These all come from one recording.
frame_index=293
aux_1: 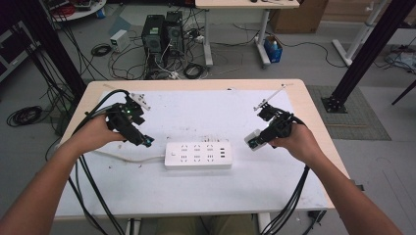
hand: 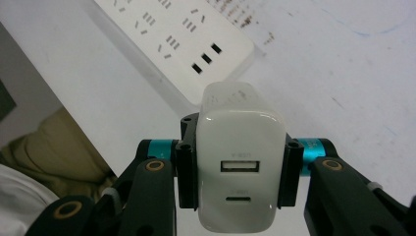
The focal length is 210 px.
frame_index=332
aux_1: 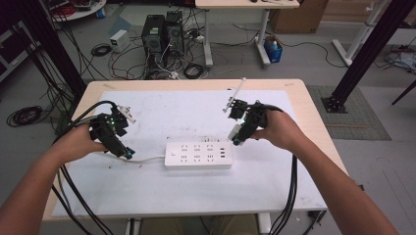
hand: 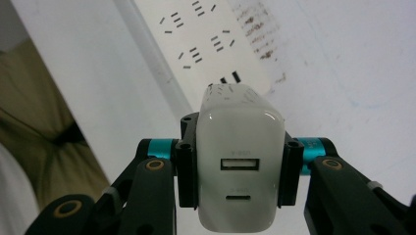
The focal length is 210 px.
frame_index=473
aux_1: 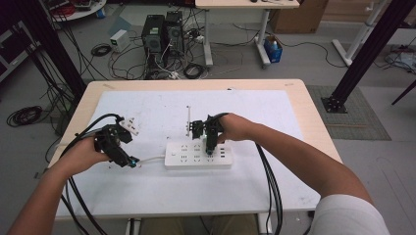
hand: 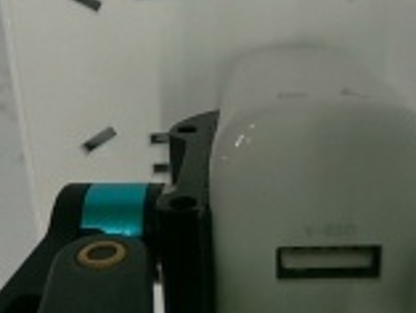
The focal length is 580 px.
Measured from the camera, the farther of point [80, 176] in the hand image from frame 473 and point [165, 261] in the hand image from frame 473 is point [80, 176] in the hand image from frame 473.
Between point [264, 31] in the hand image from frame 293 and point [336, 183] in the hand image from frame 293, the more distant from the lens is point [264, 31] in the hand image from frame 293.
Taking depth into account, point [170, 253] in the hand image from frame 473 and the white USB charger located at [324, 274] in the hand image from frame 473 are 0.02 m apart.
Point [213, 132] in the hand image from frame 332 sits 0.07 m from the camera.
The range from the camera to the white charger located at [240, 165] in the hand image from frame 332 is 0.08 m.
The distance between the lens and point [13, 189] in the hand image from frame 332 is 0.33 m.
